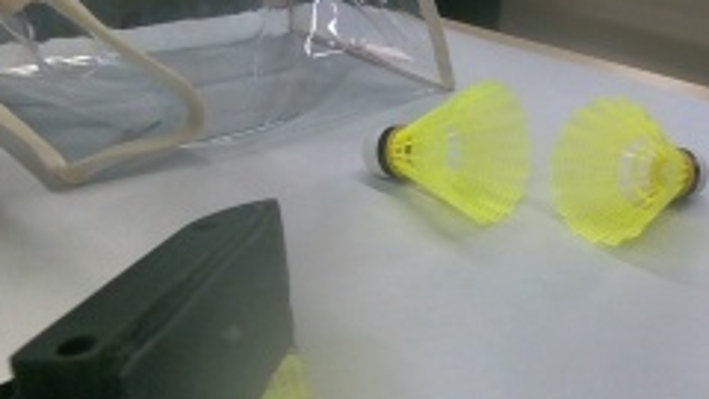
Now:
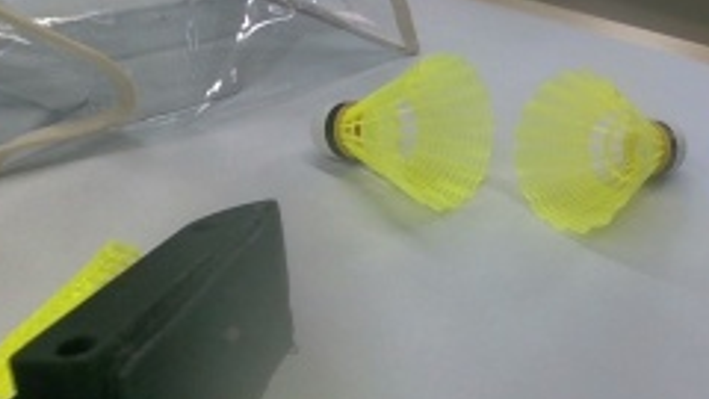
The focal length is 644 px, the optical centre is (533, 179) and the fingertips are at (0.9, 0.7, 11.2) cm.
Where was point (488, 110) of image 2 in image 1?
[527, 136]
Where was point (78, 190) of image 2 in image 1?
[151, 199]
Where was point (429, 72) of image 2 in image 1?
[475, 98]
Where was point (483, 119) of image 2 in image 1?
[521, 144]
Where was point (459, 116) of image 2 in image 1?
[499, 140]
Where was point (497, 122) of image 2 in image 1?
[534, 147]
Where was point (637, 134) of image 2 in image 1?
[663, 158]
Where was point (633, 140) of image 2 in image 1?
[659, 163]
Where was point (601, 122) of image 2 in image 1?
[629, 147]
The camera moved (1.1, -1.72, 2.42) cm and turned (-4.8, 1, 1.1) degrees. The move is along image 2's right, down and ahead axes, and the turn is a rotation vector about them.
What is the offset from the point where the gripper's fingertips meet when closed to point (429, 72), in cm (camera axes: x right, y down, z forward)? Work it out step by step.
In image 1: (475, 98)
Lens distortion: small
Without the rotation = (475, 98) rotated by (4.8, -1, -1.1) degrees = (461, 44)
Parallax in x = 461 - 429 = 32 px
Pixels from centre = 461 - 533 = -72 px
Depth = (focal length · move right - pixels from centre · move ahead) / parallax = (644 · 1.1 - (-72) · 2.42) / 32 = (708.4 - (-174.24)) / 32 = 882.64 / 32 = 27.6 cm
Right of the camera = (x - centre x) · depth / focal length = (429 - 533) · 27.6 / 644 = -4.5 cm
Down from the camera = (y - centre y) · depth / focal length = (72 - 179) · 27.6 / 644 = -4.6 cm
From the fingertips = (right, down, depth) - fingertips = (-4.5, -4.6, 27.6) - (0.9, 0.7, 11.2) = (-5.4, -5.3, 16.4) cm
Between the fingers? no
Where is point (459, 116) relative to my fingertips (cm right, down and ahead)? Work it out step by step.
In image 1: (499, 140)
Lens distortion: small
Without the rotation = (499, 140) rotated by (4.8, -1, -1.1) degrees = (486, 86)
Parallax in y = 86 - 116 = -30 px
Pixels from centre = 86 - 179 = -93 px
Depth = (focal length · move down - pixels from centre · move ahead) / parallax = (644 · (-1.72) - (-93) · 2.42) / (-30) = (-1107.68 - (-225.06)) / (-30) = -882.62 / (-30) = 29.4 cm
Right of the camera = (x - centre x) · depth / focal length = (459 - 533) · 29.4 / 644 = -3.4 cm
Down from the camera = (y - centre y) · depth / focal length = (116 - 179) · 29.4 / 644 = -2.9 cm
From the fingertips = (right, down, depth) - fingertips = (-3.4, -2.9, 29.4) - (0.9, 0.7, 11.2) = (-4.3, -3.6, 18.2) cm
Between the fingers? no
